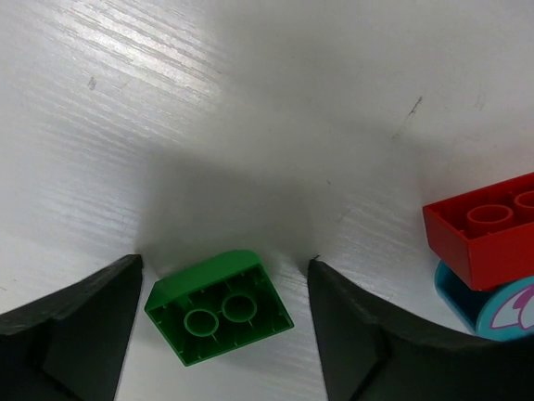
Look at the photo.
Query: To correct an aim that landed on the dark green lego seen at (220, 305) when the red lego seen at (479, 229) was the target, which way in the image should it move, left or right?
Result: right
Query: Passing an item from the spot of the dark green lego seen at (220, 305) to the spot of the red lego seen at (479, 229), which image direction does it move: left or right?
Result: right
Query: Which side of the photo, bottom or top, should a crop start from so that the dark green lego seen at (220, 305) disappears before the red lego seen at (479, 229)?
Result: bottom
